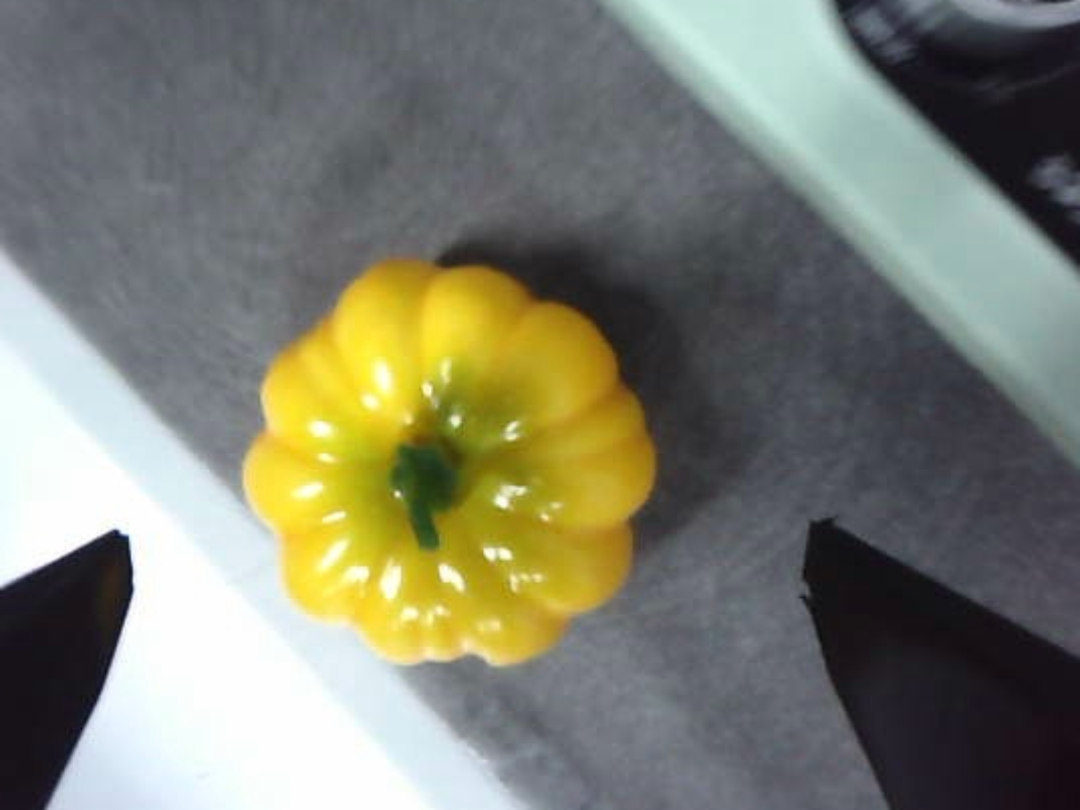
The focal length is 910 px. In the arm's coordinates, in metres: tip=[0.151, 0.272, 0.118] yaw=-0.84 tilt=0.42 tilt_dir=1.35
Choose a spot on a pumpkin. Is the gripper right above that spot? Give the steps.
Pumpkin: pixel (448, 458)
Where the gripper would land: (531, 493)
Offset right in the image: about -0.015 m
Offset up in the image: about 0.006 m
Image right, in the arm's axes = (cos(yaw), sin(yaw)) = (cos(-0.84), sin(-0.84)) = (0.667, -0.745)
Image up, in the arm's axes = (-sin(yaw), cos(yaw)) = (0.745, 0.667)
Move = offset right * image right + offset up * image up = -0.015 * (0.667, -0.745) + 0.006 * (0.745, 0.667) = (-0.006, 0.015) m
New position = tip + move = (0.151, 0.272) + (-0.006, 0.015) = (0.145, 0.287) m
Distance to move = sqrt((-0.006)^2 + 0.015^2) = 0.016 m
Lined up (within 0.02 m)? 0.016 < 0.02, so yes
